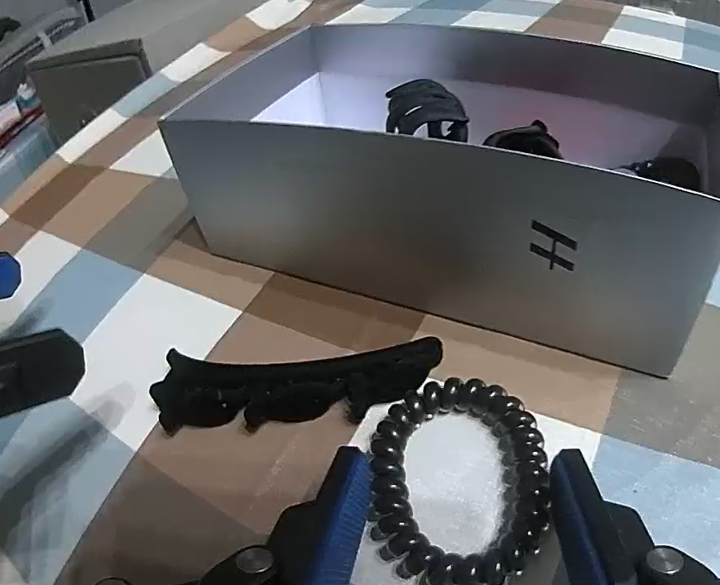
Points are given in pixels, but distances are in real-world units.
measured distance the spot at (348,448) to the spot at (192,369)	7 cm
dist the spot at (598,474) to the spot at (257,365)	10 cm
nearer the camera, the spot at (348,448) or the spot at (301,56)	The spot at (348,448)
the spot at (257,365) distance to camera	15 cm
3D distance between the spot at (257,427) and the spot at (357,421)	3 cm
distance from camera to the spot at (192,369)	16 cm
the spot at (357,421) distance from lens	14 cm
